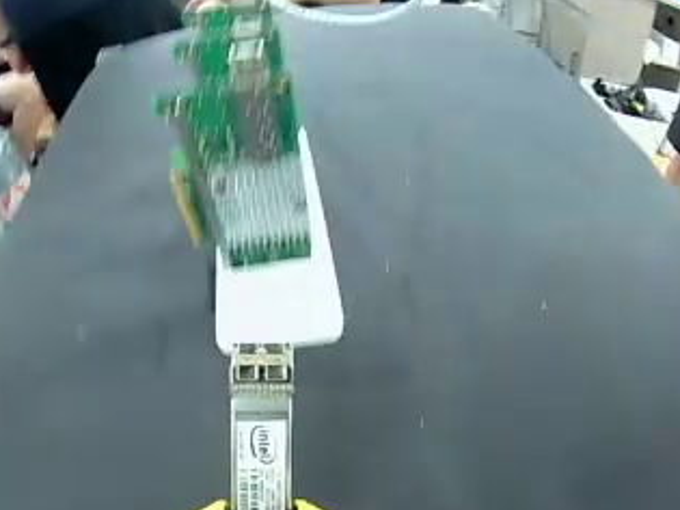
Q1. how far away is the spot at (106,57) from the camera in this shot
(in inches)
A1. 26.2 inches

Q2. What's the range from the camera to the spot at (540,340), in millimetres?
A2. 273 millimetres

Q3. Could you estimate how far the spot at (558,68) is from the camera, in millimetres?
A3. 560 millimetres

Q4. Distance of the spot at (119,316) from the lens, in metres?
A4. 0.291 metres

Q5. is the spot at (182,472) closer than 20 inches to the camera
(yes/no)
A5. Yes

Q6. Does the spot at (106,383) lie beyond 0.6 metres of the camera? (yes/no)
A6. No

